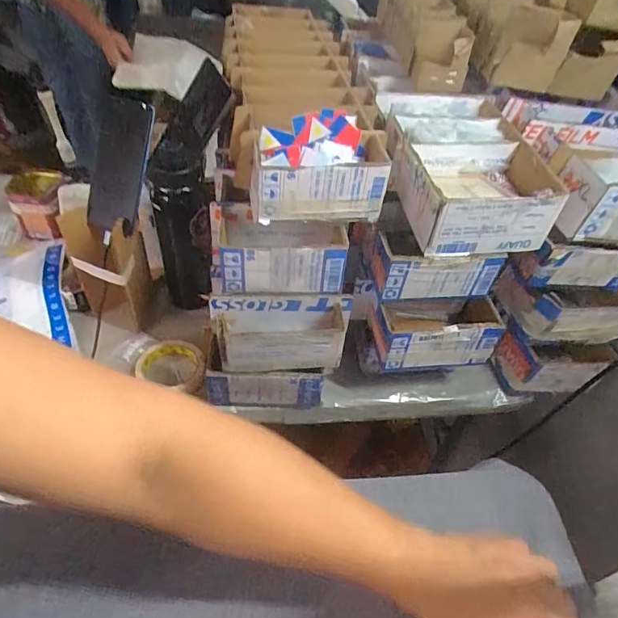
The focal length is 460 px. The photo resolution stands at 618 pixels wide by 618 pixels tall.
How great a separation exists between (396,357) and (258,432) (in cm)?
31.8

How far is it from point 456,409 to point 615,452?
8.62 inches

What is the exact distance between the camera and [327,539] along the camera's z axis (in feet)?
1.016

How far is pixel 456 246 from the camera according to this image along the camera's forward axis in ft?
1.769

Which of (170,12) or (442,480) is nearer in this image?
(442,480)

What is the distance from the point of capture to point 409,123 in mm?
603

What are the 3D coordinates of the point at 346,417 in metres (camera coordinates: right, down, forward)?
(0.057, 0.162, 0.676)

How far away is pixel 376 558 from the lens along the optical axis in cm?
32.0

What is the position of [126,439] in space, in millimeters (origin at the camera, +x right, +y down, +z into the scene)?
(-104, 74, 260)

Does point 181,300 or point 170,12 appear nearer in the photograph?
point 181,300

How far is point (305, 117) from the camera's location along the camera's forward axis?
21.22 inches

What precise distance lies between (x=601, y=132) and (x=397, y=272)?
1.163 ft

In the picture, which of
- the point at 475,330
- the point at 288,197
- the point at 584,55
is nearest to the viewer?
the point at 288,197

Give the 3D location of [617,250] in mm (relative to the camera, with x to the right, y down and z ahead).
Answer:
(390, -74, 574)

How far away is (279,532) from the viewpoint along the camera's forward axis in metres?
0.298

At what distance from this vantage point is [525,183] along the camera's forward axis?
58.3 centimetres

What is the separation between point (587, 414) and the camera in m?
0.643

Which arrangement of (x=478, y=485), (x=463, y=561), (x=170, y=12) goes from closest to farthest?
(x=463, y=561) → (x=478, y=485) → (x=170, y=12)

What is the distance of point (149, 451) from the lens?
0.269 m

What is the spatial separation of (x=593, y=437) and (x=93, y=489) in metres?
0.664

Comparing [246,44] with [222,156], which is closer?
[222,156]

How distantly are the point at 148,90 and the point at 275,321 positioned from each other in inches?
33.62

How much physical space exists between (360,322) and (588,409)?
345 mm
